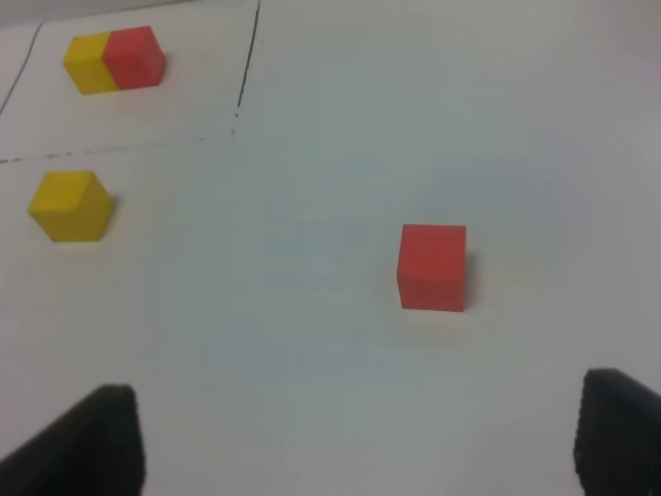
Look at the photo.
How far away from the viewer does the yellow cube at column 70, row 205 sit (inches)? Return JSON.
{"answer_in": 18.4}

How far must I translate sideways so my jaws align with the yellow cube at column 70, row 205 (inches)? Return JSON. Positive means right.
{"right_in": -7.7}

For the red cube at column 432, row 267, what's the left/right correction for the gripper (inches)? Return JSON. Use signs: + is right.
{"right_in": 2.3}

camera to the red cube at column 432, row 267 distance pls
Report lengths in inches. Return JSON.
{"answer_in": 14.6}

